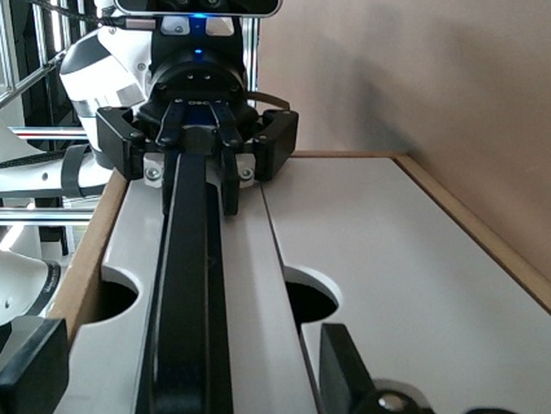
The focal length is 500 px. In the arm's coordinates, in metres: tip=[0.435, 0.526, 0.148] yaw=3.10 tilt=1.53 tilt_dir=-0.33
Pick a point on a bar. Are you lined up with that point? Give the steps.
Bar: pixel (186, 256)
Where the gripper would land if it went straight down: (196, 338)
Offset right in the image ~ 0.003 m
Offset up in the image ~ 0.027 m
Image right, in the arm's axes = (cos(yaw), sin(yaw)) = (cos(3.10), sin(3.10)) = (-0.999, 0.042)
Image up, in the arm's axes = (-sin(yaw), cos(yaw)) = (-0.042, -0.999)
Move = offset right * image right + offset up * image up = 0.003 * (-0.999, 0.042) + 0.027 * (-0.042, -0.999) = (-0.004, -0.027) m
Goal = tip + move = (0.435, 0.526) + (-0.004, -0.027) = (0.431, 0.499) m
Length of the move = sqrt((-0.004)**2 + (-0.027)**2) = 0.027 m
Lined up (within 0.02 m)? 0.027 >= 0.02, so no
